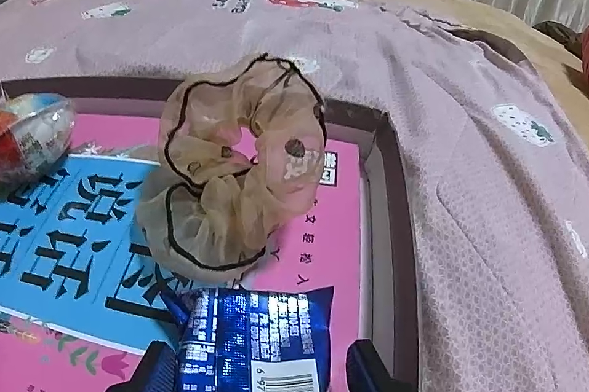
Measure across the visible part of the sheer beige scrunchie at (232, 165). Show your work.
Real size ≈ 7.5 cm
Opposite edges: (157, 147), (316, 191)
Size in pixels = √((316 − 157)² + (191 − 147)²) = 165 px
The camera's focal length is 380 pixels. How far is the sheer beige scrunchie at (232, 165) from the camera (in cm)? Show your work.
Depth = focal length × real size / size in pixels = 380 × 7.5 / 165 = 17.3 cm
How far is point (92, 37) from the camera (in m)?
0.339
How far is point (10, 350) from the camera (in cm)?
13.8
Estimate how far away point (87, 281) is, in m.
0.165
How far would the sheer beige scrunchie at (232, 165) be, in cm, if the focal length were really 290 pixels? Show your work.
Depth = focal length × real size / size in pixels = 290 × 7.5 / 165 = 13.2 cm
